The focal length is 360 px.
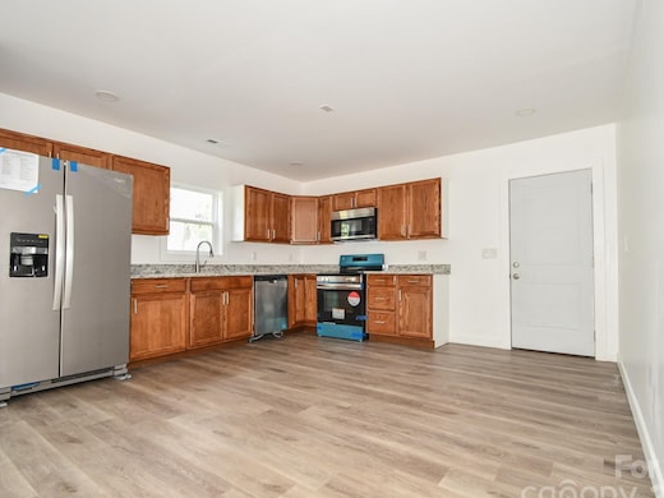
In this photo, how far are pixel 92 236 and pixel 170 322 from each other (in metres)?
1.22

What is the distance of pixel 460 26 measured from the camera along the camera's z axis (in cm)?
236

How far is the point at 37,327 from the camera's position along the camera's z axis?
2.82 m

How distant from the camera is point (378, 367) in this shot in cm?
364

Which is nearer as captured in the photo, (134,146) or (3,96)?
(3,96)

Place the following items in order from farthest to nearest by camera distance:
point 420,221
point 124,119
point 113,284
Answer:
point 420,221 → point 124,119 → point 113,284

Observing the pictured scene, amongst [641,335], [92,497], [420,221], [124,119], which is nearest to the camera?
[92,497]

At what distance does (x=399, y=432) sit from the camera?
7.13ft

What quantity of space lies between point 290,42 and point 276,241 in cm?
342

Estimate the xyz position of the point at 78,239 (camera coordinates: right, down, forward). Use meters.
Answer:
(-2.08, -0.07, 3.04)

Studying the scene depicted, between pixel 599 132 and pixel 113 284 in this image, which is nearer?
pixel 113 284

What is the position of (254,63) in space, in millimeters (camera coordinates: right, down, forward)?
(-588, -1418, 2834)

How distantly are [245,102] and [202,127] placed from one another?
859mm

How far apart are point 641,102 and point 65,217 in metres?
4.06

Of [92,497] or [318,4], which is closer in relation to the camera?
[92,497]

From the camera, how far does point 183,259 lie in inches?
185

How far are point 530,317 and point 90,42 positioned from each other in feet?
16.2

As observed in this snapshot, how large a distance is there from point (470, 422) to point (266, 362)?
87.9 inches

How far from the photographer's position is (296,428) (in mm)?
2252

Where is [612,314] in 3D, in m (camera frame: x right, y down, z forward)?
(2.99, 0.70, 3.81)

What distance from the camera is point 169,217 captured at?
168 inches

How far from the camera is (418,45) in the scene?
2567 millimetres

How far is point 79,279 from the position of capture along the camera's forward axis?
9.98 feet
